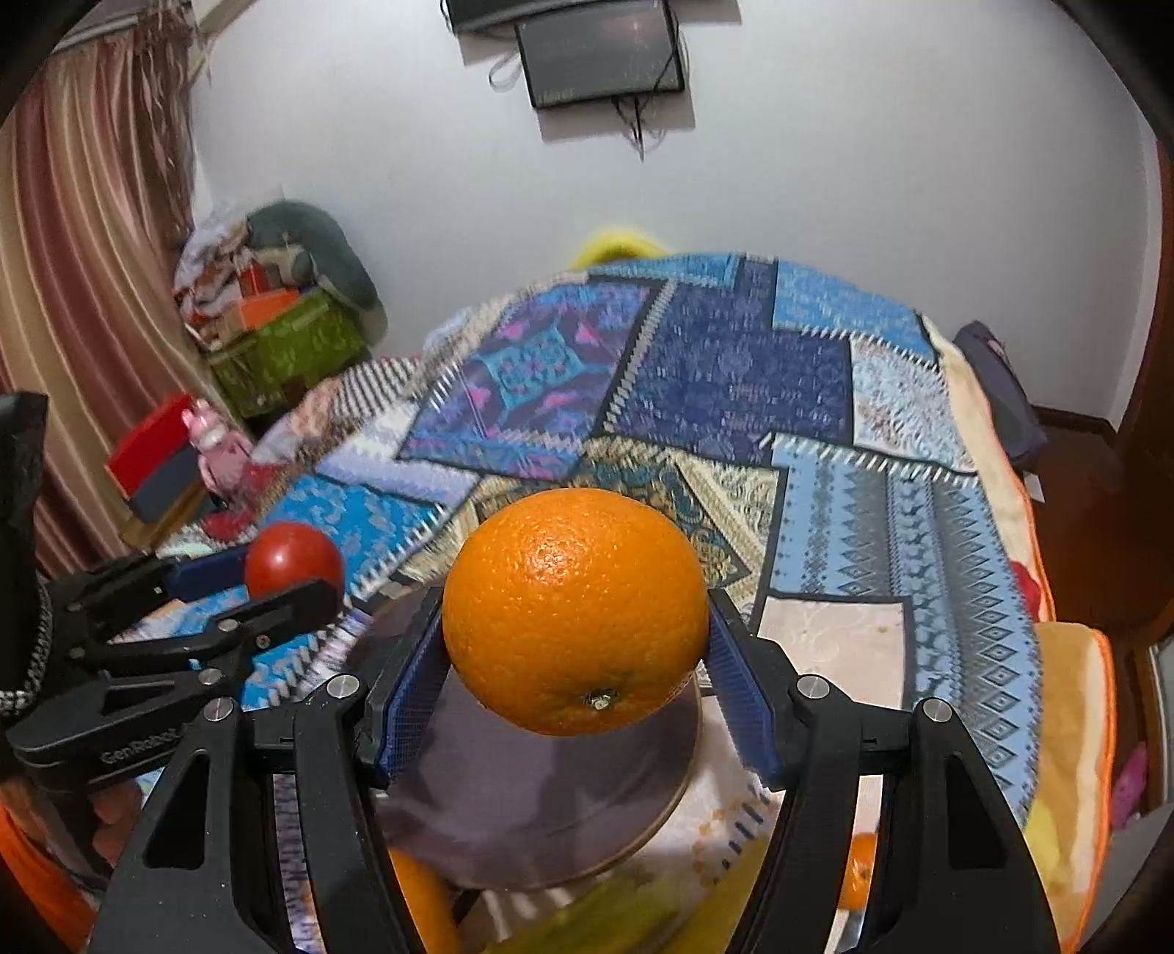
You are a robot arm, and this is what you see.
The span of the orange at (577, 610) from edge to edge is 61 mm.
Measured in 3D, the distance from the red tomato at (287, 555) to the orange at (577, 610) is 125 mm.
